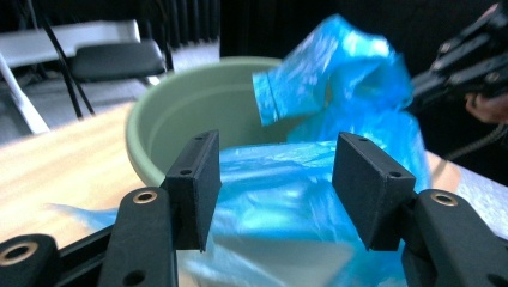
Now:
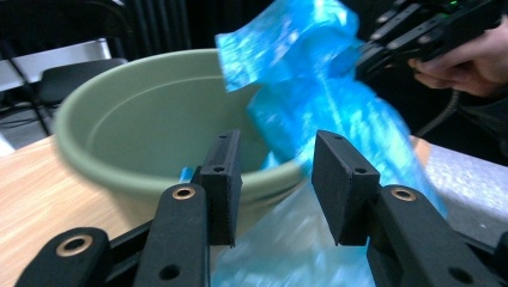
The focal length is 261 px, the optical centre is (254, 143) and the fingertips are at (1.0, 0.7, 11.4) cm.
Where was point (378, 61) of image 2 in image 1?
[436, 93]
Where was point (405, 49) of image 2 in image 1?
[468, 84]
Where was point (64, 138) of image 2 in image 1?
[133, 140]
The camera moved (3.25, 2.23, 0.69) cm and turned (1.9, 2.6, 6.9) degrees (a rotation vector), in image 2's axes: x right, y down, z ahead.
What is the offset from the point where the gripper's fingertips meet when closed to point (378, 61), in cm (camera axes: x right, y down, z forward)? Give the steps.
In image 1: (436, 93)
Lens distortion: small
Corrected for the turn = (436, 93) rotated by (-1.9, -2.6, -6.9) degrees = (411, 83)
Parallax in x = 411 - 378 = 33 px
Pixels from centre = 411 - 254 = 157 px
Depth = (focal length · move right - pixels from centre · move ahead) / parallax = (261 · 3.25 - 157 · 0.69) / 33 = (848.25 - 108.33) / 33 = 739.92 / 33 = 22.4 cm
Right of the camera = (x - centre x) · depth / focal length = (378 - 254) · 22.4 / 261 = 10.6 cm
Down from the camera = (y - centre y) · depth / focal length = (61 - 143) · 22.4 / 261 = -7.0 cm
Offset = (right, down, depth) - fingertips = (10.6, -7.0, 22.4) - (1.0, 0.7, 11.4) = (9.6, -7.7, 11.0) cm
Between the fingers? no
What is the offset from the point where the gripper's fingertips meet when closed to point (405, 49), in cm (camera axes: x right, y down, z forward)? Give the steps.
In image 1: (468, 84)
Lens distortion: small
Corrected for the turn = (468, 84) rotated by (-1.9, -2.6, -6.9) degrees = (440, 71)
Parallax in x = 440 - 405 = 35 px
Pixels from centre = 440 - 254 = 186 px
Depth = (focal length · move right - pixels from centre · move ahead) / parallax = (261 · 3.25 - 186 · 0.69) / 35 = (848.25 - 128.34) / 35 = 719.91 / 35 = 20.6 cm
Right of the camera ≈ 12.1 cm
Down from the camera ≈ -7.5 cm
Offset = (right, down, depth) - fingertips = (12.1, -7.5, 20.6) - (1.0, 0.7, 11.4) = (11.1, -8.2, 9.2) cm
Between the fingers? no
